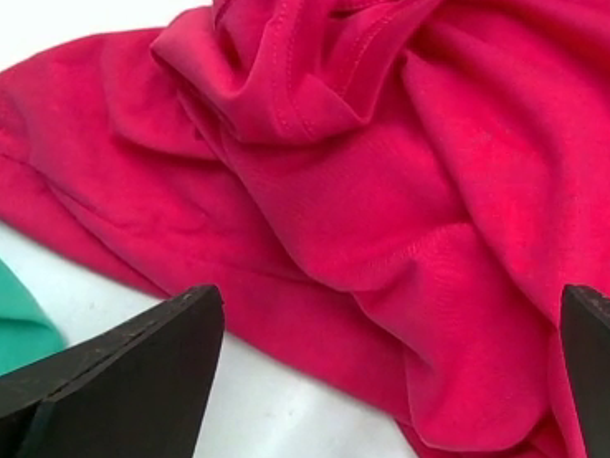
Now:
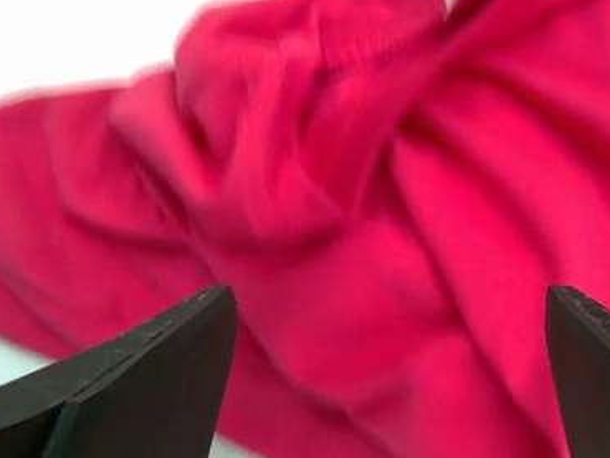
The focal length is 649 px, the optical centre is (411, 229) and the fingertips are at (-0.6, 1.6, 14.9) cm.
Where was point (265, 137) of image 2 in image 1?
[287, 49]
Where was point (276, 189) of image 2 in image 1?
[297, 95]
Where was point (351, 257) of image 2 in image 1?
[364, 157]
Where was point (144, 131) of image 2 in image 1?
[183, 50]
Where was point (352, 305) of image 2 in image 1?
[364, 199]
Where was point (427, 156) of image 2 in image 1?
[438, 70]
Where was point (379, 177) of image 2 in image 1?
[393, 88]
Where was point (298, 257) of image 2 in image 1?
[315, 157]
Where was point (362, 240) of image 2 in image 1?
[375, 142]
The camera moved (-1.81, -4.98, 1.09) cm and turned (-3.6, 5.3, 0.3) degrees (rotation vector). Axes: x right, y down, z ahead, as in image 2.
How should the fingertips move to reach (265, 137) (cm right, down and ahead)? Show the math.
In image 1: (287, 49)
Lens distortion: small
With the camera's turn undone = (287, 49) rotated by (3.6, -5.3, -0.3) degrees = (219, 0)
Shift in y = 0 - 137 = -137 px
Pixels from centre = 0 - 229 = -229 px
Depth = (focal length × move down - pixels from centre × move ahead) / shift = (649 × (-4.98) - (-229) × 1.09) / (-137) = (-3232.02 - (-249.61)) / (-137) = -2982.41 / (-137) = 21.8 cm
Right of the camera = (x - centre x) × depth / focal length = (265 - 411) × 21.8 / 649 = -4.9 cm
Down from the camera = (y - centre y) × depth / focal length = (137 - 229) × 21.8 / 649 = -3.1 cm
Offset = (right, down, depth) - fingertips = (-4.9, -3.1, 21.8) - (-0.6, 1.6, 14.9) = (-4.3, -4.7, 6.9) cm
Between the fingers? no
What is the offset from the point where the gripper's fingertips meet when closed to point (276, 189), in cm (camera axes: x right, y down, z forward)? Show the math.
In image 1: (297, 95)
Lens distortion: small
With the camera's turn undone = (297, 95) rotated by (3.6, -5.3, -0.3) degrees = (231, 49)
Shift in y = 49 - 189 = -140 px
Pixels from centre = 49 - 229 = -180 px
Depth = (focal length × move down - pixels from centre × move ahead) / shift = (649 × (-4.98) - (-180) × 1.09) / (-140) = (-3232.02 - (-196.2)) / (-140) = -3035.82 / (-140) = 21.7 cm
Right of the camera = (x - centre x) × depth / focal length = (276 - 411) × 21.7 / 649 = -4.5 cm
Down from the camera = (y - centre y) × depth / focal length = (189 - 229) × 21.7 / 649 = -1.3 cm
Offset = (right, down, depth) - fingertips = (-4.5, -1.3, 21.7) - (-0.6, 1.6, 14.9) = (-3.9, -2.9, 6.8) cm
Between the fingers? no
